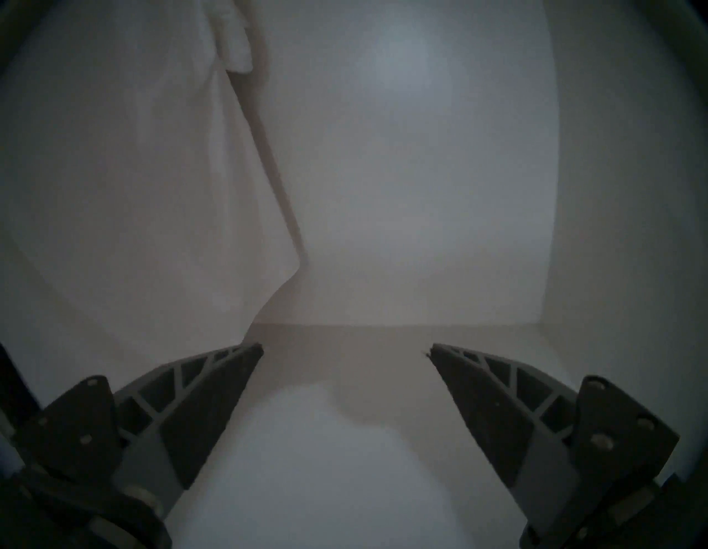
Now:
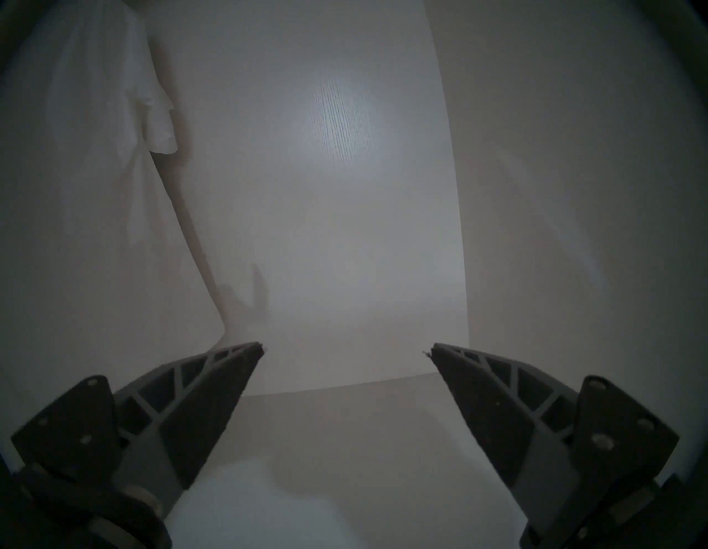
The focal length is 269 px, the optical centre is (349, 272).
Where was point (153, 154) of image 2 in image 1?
[229, 73]
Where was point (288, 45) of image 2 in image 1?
out of view
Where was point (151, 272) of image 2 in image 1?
[227, 196]
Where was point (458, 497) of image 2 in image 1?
hidden
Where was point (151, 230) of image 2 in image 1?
[228, 153]
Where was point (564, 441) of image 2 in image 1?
on the gripper
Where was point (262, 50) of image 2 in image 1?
out of view
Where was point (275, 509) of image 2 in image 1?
[332, 438]
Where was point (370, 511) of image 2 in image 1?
[426, 453]
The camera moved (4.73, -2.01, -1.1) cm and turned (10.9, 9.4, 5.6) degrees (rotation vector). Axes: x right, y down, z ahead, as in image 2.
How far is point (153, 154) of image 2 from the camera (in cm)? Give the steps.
Match in image 1: (229, 73)
Lens distortion: too large to triangulate
Depth by eye: about 45.4 cm
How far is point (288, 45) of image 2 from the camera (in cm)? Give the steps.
Match in image 1: out of view, so can't triangulate
Depth by eye: about 41.2 cm
